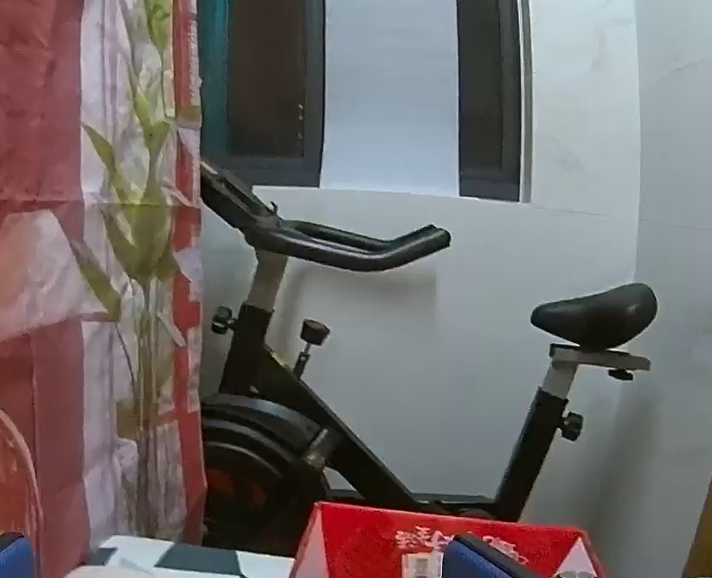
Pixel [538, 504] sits 146 centimeters from the camera.
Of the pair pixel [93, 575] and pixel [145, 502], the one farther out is pixel [145, 502].
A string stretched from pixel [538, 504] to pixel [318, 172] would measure 98 centimeters.
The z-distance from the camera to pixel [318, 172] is 157 centimeters.
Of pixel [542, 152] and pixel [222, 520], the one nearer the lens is pixel [222, 520].
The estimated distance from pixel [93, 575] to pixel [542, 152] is 123 centimeters.
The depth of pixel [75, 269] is 65 centimeters.
